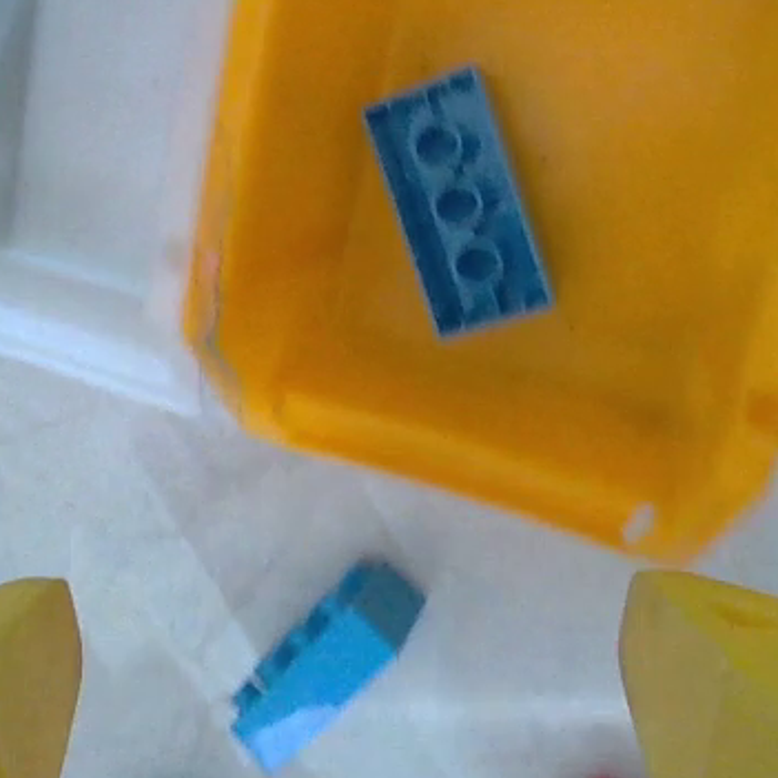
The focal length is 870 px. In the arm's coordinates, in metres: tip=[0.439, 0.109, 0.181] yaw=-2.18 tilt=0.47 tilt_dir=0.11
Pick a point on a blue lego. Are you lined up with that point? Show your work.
Blue lego: pixel (326, 659)
Spot straight below the gripper: (528, 357)
Error right in the picture: about -0.053 m
Error up in the picture: about -0.086 m
Picture right, in the arm's axes = (cos(yaw), sin(yaw)) = (cos(-2.18), sin(-2.18)) = (-0.572, -0.820)
Picture up, in the arm's axes = (-sin(yaw), cos(yaw)) = (0.820, -0.572)
Move = error right * picture right + error up * picture up = -0.053 * (-0.572, -0.820) + (-0.086) * (0.820, -0.572) = (-0.040, 0.093) m
New position = tip + move = (0.439, 0.109) + (-0.040, 0.093) = (0.399, 0.202) m
Distance to move = sqrt((-0.040)^2 + 0.093^2) = 0.101 m
Lined up (within 0.02 m)? 0.101 >= 0.02, so no
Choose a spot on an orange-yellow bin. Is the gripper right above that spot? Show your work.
Orange-yellow bin: pixel (300, 89)
Spot straight below the gripper: (528, 357)
Error right in the picture: about -0.044 m
Error up in the picture: about 0.069 m
Picture right, in the arm's axes = (cos(yaw), sin(yaw)) = (cos(-2.18), sin(-2.18)) = (-0.572, -0.820)
Picture up, in the arm's axes = (-sin(yaw), cos(yaw)) = (0.820, -0.572)
Move = error right * picture right + error up * picture up = -0.044 * (-0.572, -0.820) + 0.069 * (0.820, -0.572) = (0.082, -0.003) m
New position = tip + move = (0.439, 0.109) + (0.082, -0.003) = (0.521, 0.106) m
Distance to move = sqrt(0.082^2 + (-0.003)^2) = 0.082 m
Lined up (within 0.02 m)? 0.082 >= 0.02, so no
